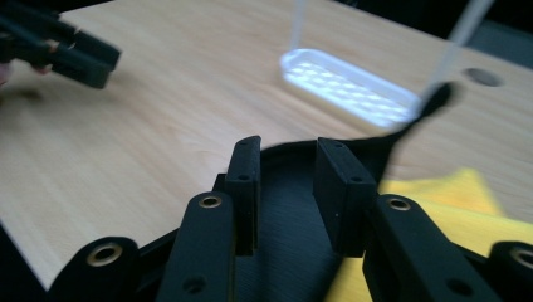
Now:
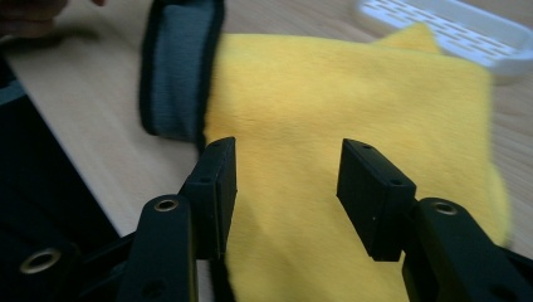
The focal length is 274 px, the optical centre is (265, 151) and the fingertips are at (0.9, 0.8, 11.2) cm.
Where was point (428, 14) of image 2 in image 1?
[342, 79]
